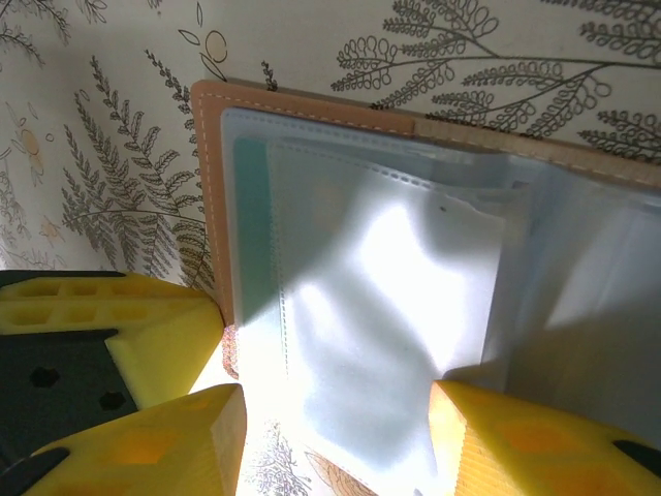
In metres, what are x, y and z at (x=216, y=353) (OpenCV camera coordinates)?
(-0.046, 0.041, 0.156)

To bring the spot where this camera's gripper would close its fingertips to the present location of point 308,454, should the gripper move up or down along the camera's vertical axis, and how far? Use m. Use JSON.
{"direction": "down", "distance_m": 0.041}

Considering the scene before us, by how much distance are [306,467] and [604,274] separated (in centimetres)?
12.9

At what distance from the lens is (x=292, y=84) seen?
0.303 feet

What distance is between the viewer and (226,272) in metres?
0.13

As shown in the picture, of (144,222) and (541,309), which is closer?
(541,309)

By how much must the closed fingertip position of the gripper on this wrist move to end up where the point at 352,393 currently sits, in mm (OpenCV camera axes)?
(4, 4, 17)

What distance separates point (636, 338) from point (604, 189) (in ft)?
0.09

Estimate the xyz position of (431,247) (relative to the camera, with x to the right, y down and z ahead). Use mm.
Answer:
(19, 0, 80)

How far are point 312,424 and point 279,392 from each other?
0.01m

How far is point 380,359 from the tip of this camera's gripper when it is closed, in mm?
15

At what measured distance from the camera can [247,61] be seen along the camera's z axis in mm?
97

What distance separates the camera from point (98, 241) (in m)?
0.17

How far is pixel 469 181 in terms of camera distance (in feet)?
0.24

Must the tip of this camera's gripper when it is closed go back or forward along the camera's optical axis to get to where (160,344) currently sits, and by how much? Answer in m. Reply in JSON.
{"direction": "forward", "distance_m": 0.021}

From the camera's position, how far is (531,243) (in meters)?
0.07

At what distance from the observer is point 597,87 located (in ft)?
0.21

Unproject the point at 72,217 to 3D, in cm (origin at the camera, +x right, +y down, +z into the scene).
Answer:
(-11.7, -1.3, 17.9)

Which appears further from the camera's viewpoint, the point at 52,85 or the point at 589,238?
the point at 52,85

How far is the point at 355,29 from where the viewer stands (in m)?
0.08

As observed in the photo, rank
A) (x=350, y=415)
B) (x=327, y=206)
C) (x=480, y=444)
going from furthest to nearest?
(x=350, y=415) > (x=327, y=206) > (x=480, y=444)

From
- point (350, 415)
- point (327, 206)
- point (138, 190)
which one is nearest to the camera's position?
point (327, 206)

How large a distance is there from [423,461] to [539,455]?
2.03 inches

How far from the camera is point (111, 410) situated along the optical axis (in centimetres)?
10.9

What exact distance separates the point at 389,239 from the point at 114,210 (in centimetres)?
12.2

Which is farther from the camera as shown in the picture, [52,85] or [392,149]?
[52,85]

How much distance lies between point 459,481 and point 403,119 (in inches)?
2.78
